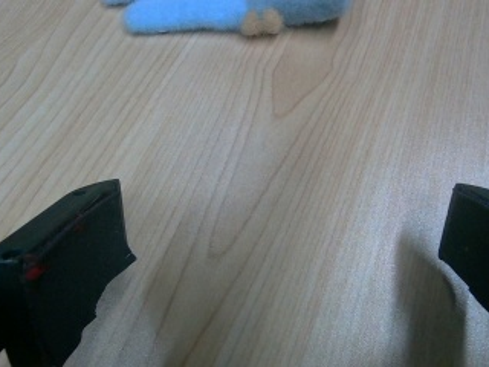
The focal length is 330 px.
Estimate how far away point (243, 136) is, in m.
0.127
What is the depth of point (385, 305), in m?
0.095
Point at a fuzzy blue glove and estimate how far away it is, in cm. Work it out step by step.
Pixel: (251, 17)
Edges: (124, 17), (336, 17)
Apparent size = 336 - 124 = 212 px
True size ≈ 9.9 cm
Depth = focal length · true size / apparent size = 330 · 9.9 / 212 = 15.4 cm
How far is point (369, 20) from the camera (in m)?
0.150
